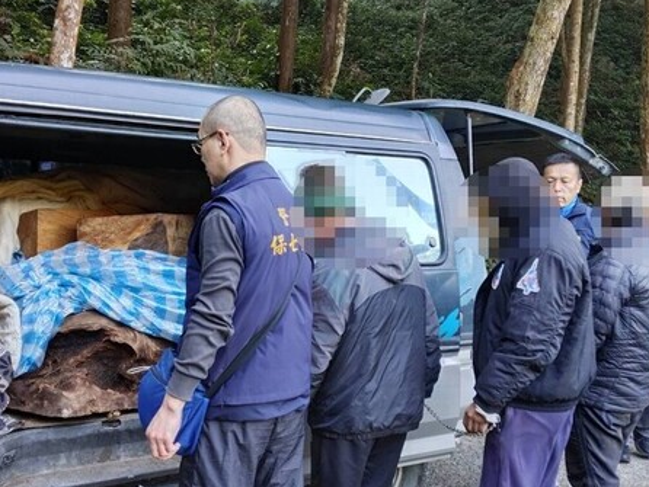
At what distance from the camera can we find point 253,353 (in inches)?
92.3

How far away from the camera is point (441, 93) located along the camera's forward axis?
14.2 metres

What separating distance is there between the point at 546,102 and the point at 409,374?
41.2ft

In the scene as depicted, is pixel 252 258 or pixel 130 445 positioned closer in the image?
pixel 252 258

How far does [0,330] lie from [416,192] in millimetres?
2130

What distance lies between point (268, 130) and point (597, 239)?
5.59 feet

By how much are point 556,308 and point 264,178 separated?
1.22 metres

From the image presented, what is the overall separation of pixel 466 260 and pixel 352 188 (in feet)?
4.52

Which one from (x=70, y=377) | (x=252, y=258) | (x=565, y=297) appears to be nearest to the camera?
(x=252, y=258)

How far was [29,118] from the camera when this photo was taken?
2.70m

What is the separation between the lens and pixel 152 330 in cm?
348

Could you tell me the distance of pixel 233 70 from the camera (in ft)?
41.5

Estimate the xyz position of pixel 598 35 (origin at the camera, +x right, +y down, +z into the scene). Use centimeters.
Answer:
(589, -447, 1640)

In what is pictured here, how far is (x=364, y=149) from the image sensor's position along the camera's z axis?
3.64 metres

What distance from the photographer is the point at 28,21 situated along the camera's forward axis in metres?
11.6

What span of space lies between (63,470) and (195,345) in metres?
1.32

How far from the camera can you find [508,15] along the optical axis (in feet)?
55.8

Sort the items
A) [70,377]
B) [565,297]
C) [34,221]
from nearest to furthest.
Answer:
[565,297] < [70,377] < [34,221]

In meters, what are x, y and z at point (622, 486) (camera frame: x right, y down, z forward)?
(1.97, 1.61, 4.87)

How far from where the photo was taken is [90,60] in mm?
9629

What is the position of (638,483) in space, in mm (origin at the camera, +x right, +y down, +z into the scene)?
(2100, 1615, 4942)

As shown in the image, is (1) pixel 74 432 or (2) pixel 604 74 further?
(2) pixel 604 74

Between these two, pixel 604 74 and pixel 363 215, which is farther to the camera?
pixel 604 74
